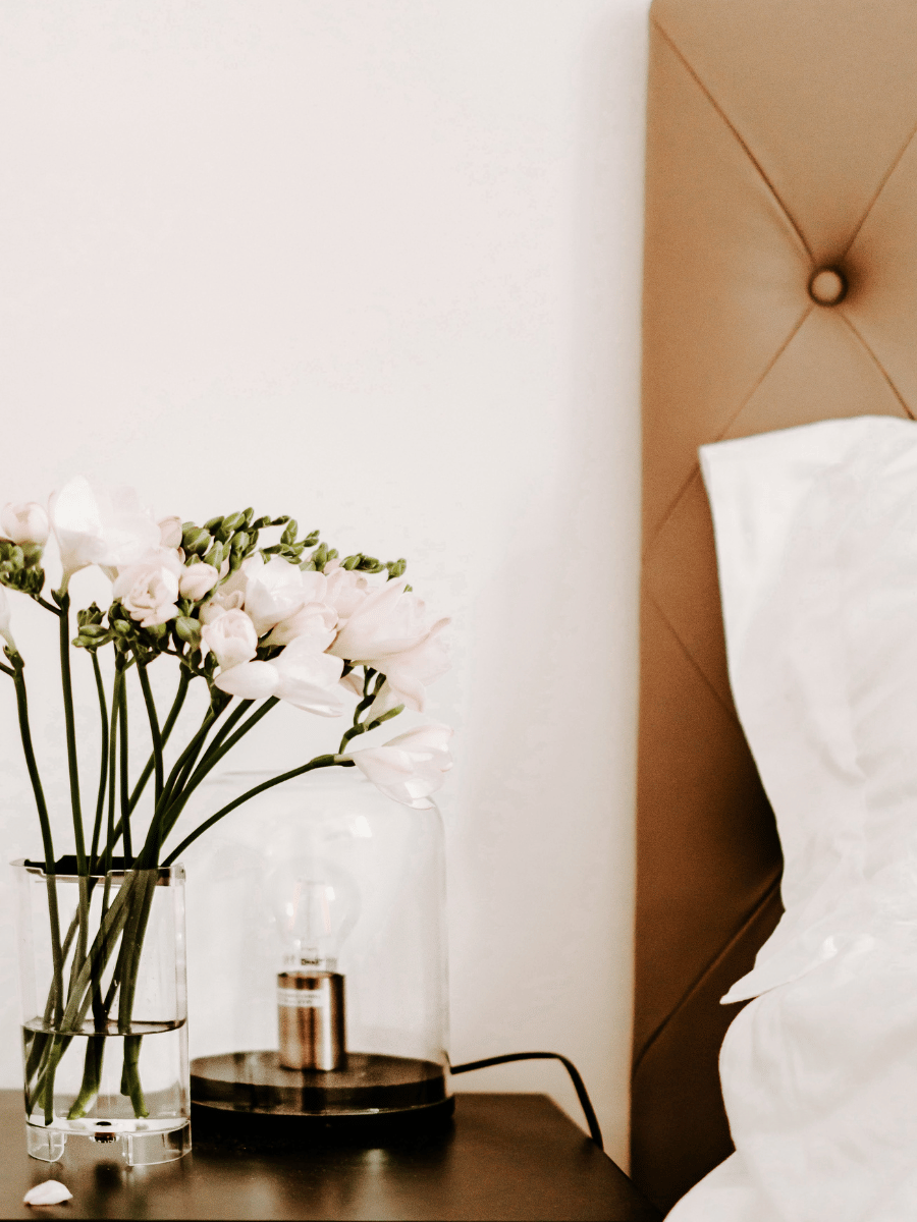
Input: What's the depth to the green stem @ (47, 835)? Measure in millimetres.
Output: 1045
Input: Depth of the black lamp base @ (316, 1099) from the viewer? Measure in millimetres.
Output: 1112
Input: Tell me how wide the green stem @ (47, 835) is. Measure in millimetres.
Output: 5
